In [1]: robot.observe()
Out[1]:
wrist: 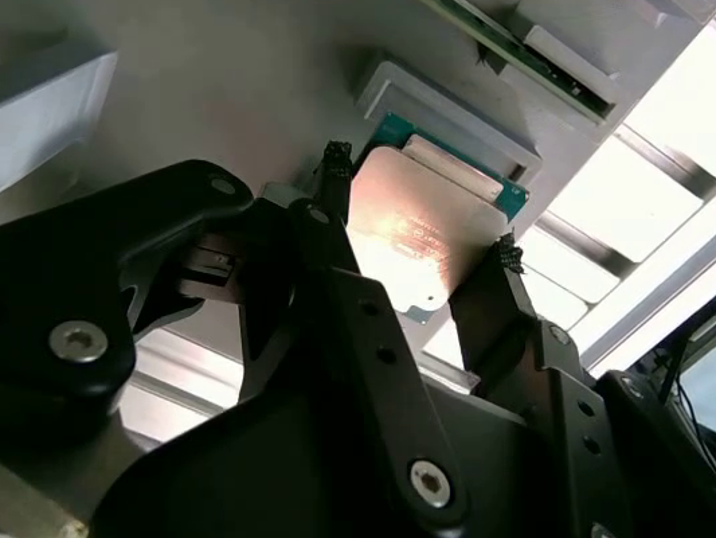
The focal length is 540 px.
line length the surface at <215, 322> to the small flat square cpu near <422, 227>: 11 centimeters
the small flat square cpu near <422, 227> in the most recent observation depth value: 14 centimeters
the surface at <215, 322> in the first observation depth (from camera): 21 centimeters
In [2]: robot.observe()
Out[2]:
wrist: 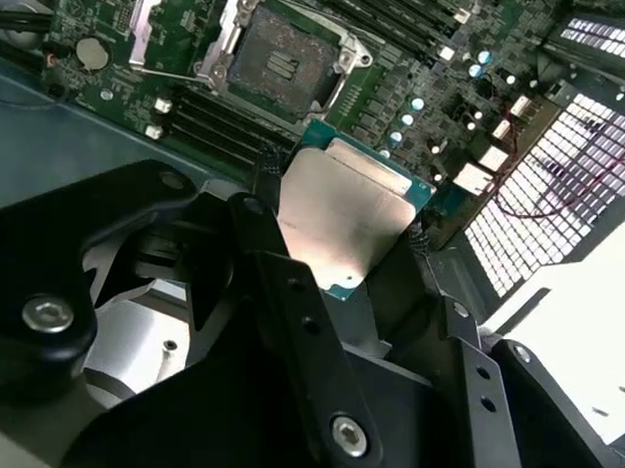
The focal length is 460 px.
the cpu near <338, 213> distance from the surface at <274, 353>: 7 centimeters
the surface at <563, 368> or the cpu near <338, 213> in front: The cpu near <338, 213>
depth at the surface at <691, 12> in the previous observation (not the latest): 12 centimeters
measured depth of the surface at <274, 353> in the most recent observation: 7 centimeters
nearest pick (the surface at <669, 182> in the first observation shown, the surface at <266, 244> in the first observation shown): The surface at <266, 244> in the first observation shown
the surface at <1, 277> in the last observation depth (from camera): 6 centimeters
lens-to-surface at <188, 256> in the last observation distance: 10 centimeters
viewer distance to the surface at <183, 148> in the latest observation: 33 centimeters
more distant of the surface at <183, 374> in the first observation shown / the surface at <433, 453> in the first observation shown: The surface at <183, 374> in the first observation shown
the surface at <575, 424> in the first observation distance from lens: 9 centimeters
